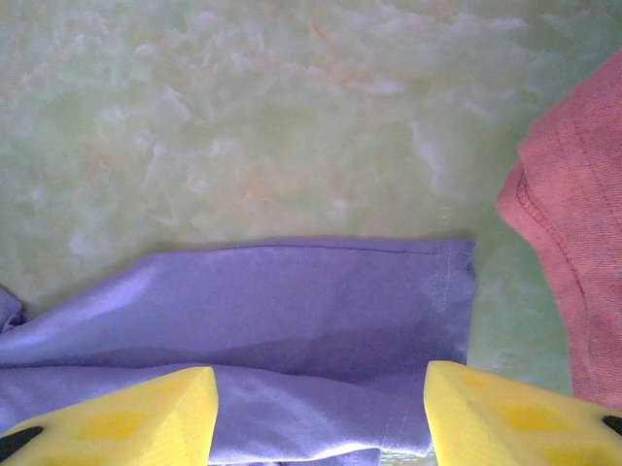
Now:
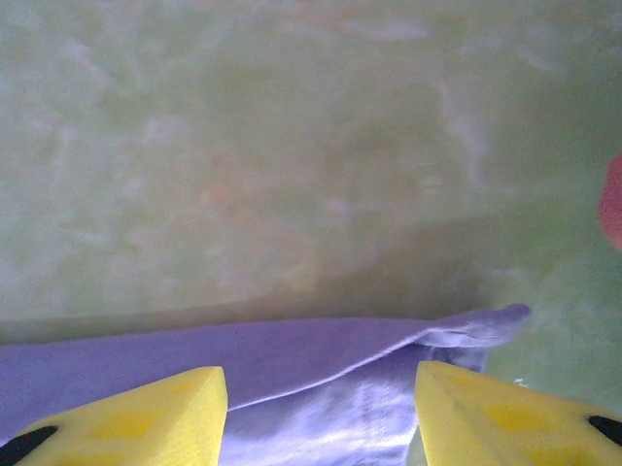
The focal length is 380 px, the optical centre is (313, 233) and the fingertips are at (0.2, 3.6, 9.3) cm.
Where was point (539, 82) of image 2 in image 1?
[479, 123]
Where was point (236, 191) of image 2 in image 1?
[270, 191]
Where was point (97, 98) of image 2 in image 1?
[182, 126]
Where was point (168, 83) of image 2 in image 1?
[230, 117]
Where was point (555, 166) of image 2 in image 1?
[491, 181]
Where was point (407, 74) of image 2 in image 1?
[390, 116]
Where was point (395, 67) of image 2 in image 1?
[382, 111]
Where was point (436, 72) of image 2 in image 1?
[410, 115]
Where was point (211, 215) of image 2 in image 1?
[251, 207]
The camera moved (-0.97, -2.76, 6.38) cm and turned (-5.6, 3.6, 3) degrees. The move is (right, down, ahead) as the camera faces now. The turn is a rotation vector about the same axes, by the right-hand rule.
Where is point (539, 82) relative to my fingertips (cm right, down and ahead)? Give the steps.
In image 1: (479, 123)
Lens distortion: small
With the camera's turn undone = (479, 123) rotated by (5.6, -3.6, -3) degrees = (450, 77)
Parallax in x = 450 - 539 = -89 px
Pixels from centre = 450 - 313 = 137 px
Depth = (focal length × move right - pixels from centre × move ahead) / parallax = (380 × (-0.97) - 137 × 6.38) / (-89) = (-368.6 - 874.06) / (-89) = -1242.66 / (-89) = 14.0 cm
Right of the camera ≈ 8.5 cm
Down from the camera ≈ -5.6 cm
Offset = (right, down, depth) - fingertips = (8.5, -5.6, 14.0) - (0.2, 3.6, 9.3) = (8.3, -9.2, 4.7) cm
Between the fingers? no
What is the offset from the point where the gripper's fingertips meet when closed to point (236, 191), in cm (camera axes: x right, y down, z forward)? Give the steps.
In image 1: (270, 191)
Lens distortion: small
With the camera's turn undone = (270, 191) rotated by (5.6, -3.6, -3) degrees = (242, 155)
Parallax in y = 155 - 191 = -36 px
Pixels from centre = 155 - 233 = -78 px
Depth = (focal length × move down - pixels from centre × move ahead) / parallax = (380 × (-2.76) - (-78) × 6.38) / (-36) = (-1048.8 - (-497.64)) / (-36) = -551.16 / (-36) = 15.3 cm
Right of the camera = (x - centre x) × depth / focal length = (236 - 313) × 15.3 / 380 = -3.1 cm
Down from the camera = (y - centre y) × depth / focal length = (191 - 233) × 15.3 / 380 = -1.7 cm
Offset = (right, down, depth) - fingertips = (-3.1, -1.7, 15.3) - (0.2, 3.6, 9.3) = (-3.3, -5.3, 6.0) cm
Between the fingers? no
